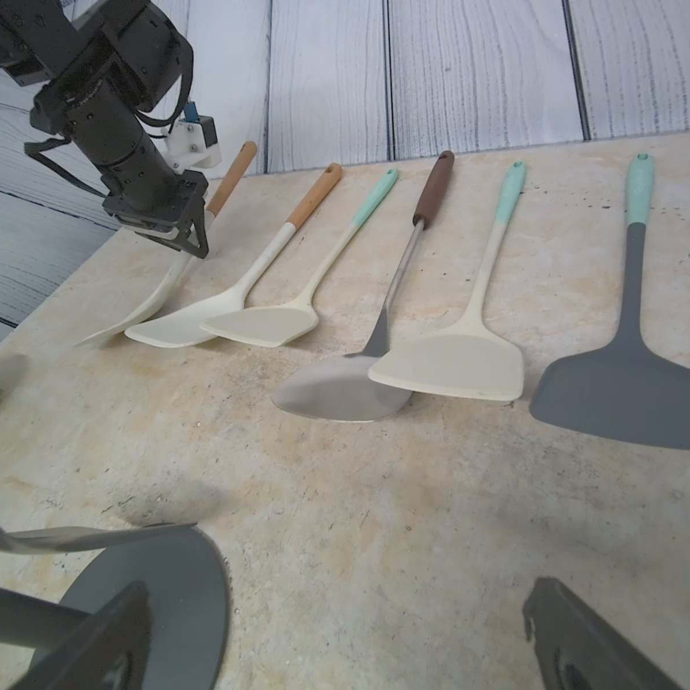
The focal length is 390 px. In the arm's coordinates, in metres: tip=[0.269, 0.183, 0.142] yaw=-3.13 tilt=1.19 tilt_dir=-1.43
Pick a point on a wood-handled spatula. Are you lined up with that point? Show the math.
Wood-handled spatula: pixel (164, 286)
Where the gripper would land if it went straight down: (426, 656)
Gap right in the image ≈ -0.266 m
Gap up in the image ≈ 0.340 m
Image right, in the arm's axes = (cos(yaw), sin(yaw)) = (cos(-3.13), sin(-3.13)) = (-1.000, -0.012)
Image up, in the arm's axes = (-sin(yaw), cos(yaw)) = (0.012, -1.000)
Move = gap right × image right + gap up × image up = -0.266 × (-1.000, -0.012) + 0.340 × (0.012, -1.000) = (0.270, -0.337) m
Goal = tip + move = (0.269, 0.183) + (0.270, -0.337) = (0.539, -0.154) m
Length of the move = √(0.270² + (-0.337)²) = 0.432 m
Lined up (within 0.02 m)? 0.432 ≥ 0.02, so no
